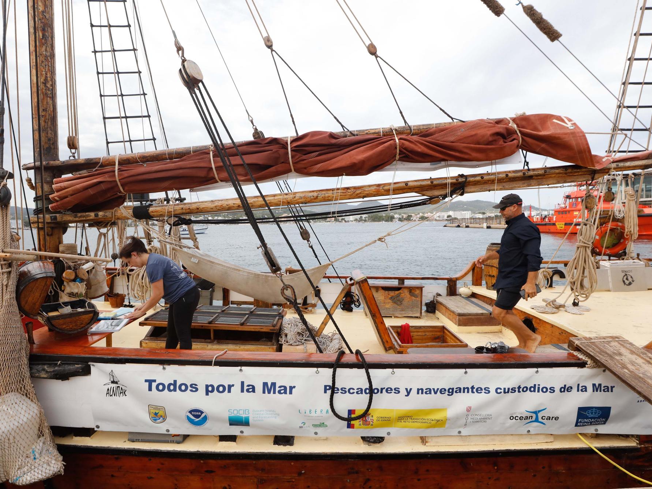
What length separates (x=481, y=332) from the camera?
432 centimetres

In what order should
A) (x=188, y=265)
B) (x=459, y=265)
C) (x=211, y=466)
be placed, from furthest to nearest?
(x=459, y=265) > (x=188, y=265) > (x=211, y=466)

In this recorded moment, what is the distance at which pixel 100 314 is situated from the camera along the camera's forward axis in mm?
4374

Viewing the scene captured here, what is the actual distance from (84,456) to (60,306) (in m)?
1.18

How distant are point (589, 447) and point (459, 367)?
99cm

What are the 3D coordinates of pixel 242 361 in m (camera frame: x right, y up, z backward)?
(-0.51, -0.71, -2.08)

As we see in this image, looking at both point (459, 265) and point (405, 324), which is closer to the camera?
point (405, 324)

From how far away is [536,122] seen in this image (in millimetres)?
3041

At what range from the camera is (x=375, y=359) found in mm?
2177

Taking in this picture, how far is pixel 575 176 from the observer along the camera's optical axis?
309 cm

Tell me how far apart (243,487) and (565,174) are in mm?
3514

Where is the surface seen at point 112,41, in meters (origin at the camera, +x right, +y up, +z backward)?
(-4.04, 3.84, -6.46)

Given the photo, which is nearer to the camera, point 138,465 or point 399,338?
point 138,465

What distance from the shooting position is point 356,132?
3.40 meters

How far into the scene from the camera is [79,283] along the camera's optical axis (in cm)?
306

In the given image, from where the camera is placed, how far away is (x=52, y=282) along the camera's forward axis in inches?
98.6

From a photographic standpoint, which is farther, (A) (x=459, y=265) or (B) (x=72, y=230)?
(B) (x=72, y=230)

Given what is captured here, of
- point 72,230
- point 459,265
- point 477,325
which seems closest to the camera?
point 477,325

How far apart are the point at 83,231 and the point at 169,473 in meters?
2.51

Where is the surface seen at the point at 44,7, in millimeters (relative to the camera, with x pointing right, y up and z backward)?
(-2667, 2237, -3221)

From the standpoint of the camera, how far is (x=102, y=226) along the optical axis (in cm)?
355

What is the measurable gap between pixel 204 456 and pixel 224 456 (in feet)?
0.42

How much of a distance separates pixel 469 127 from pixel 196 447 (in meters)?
3.16
